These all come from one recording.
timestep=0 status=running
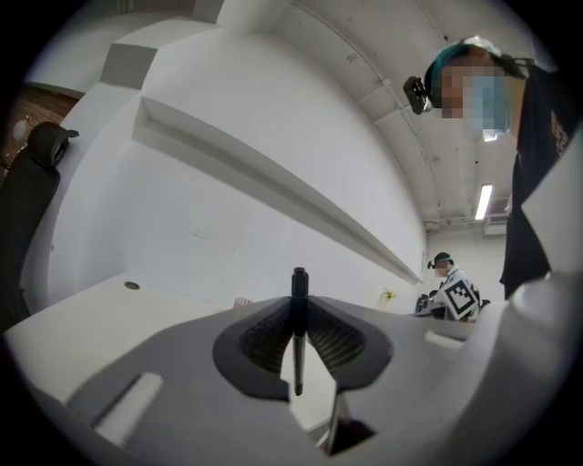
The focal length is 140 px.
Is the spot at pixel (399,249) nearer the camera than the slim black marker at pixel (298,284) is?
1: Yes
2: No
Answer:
2: No
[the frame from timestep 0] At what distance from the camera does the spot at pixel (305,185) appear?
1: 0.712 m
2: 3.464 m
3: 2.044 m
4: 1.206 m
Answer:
1: 0.712 m
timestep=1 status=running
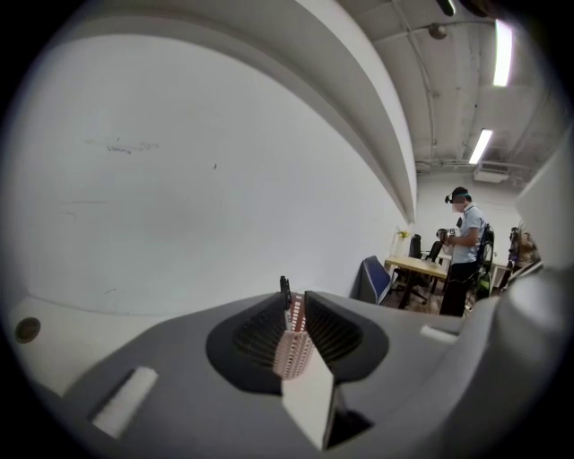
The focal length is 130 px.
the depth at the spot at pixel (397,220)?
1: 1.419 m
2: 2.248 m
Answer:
1: 1.419 m
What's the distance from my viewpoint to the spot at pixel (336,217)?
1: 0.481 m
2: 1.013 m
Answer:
1: 0.481 m
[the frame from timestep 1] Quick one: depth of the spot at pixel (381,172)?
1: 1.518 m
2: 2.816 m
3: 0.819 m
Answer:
3: 0.819 m
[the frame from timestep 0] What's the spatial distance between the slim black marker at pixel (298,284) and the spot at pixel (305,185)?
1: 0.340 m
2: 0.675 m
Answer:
2: 0.675 m
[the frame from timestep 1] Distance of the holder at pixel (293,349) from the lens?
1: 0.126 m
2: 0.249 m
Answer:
1: 0.126 m
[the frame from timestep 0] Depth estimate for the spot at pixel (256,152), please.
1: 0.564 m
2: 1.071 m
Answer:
1: 0.564 m
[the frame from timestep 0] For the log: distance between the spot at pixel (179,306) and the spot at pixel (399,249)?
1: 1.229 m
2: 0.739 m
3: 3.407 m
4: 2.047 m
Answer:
4: 2.047 m
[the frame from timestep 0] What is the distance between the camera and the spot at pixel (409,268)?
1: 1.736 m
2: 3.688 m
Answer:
1: 1.736 m
